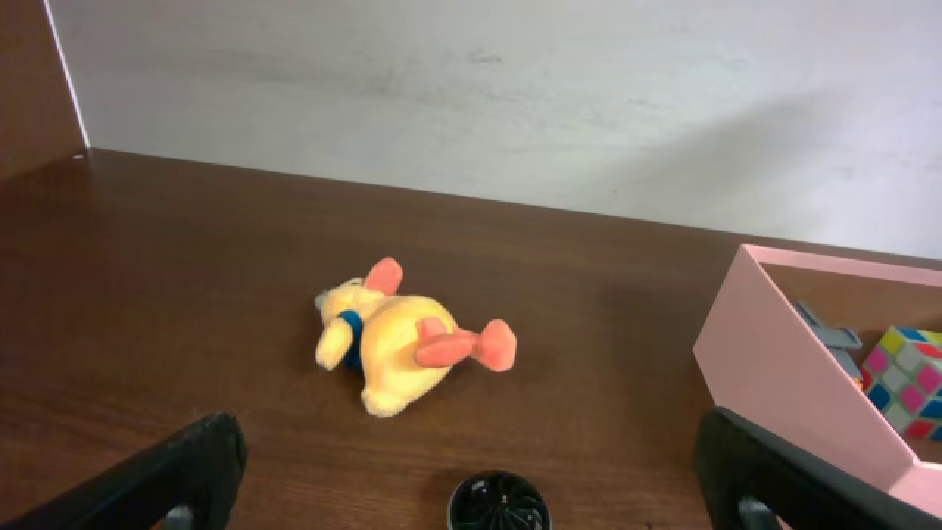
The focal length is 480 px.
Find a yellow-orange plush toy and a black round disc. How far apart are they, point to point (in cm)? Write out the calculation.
Yellow-orange plush toy: pixel (393, 336), depth ≈ 29.8 cm
Black round disc: pixel (495, 501), depth ≈ 24.2 cm
Gap across the image ≈ 9.7 cm
Depth gap = 29.8 - 24.2 = 5.6 cm
Distance = √(gap across the image² + depth gap²) = √(9.7² + 5.6²) = 11.2 cm
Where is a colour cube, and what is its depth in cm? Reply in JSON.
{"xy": [901, 370], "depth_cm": 33.0}
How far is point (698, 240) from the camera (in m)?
0.583
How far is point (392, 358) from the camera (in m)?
0.296
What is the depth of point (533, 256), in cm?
50.9
